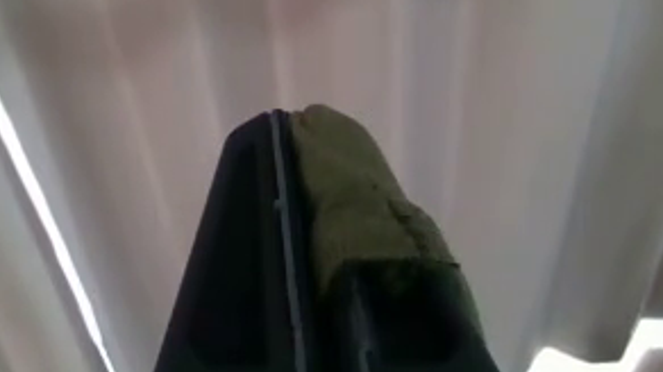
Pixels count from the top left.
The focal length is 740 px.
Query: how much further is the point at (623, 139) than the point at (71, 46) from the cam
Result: That's about 29.1 centimetres.
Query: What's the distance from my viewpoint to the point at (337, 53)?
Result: Looks like 65.9 centimetres.
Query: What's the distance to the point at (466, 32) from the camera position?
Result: Estimated at 70.5 centimetres.
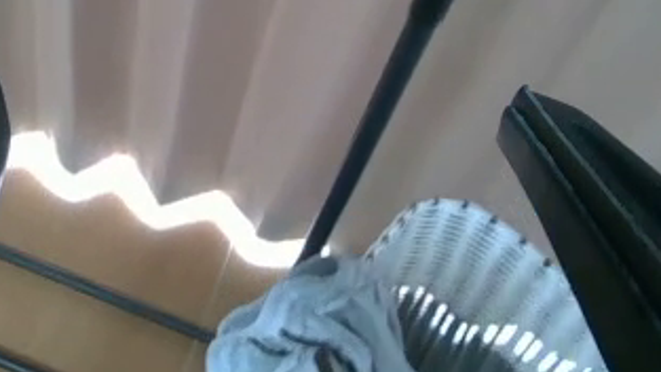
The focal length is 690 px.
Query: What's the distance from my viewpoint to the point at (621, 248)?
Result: Looks like 14.6 centimetres.
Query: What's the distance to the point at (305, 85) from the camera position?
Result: Estimated at 91.5 centimetres.
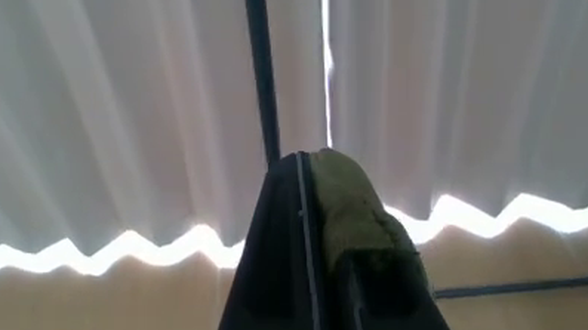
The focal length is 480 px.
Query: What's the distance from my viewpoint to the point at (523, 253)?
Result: Looks like 98.7 centimetres.
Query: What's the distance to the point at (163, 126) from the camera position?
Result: Estimated at 86.4 centimetres.
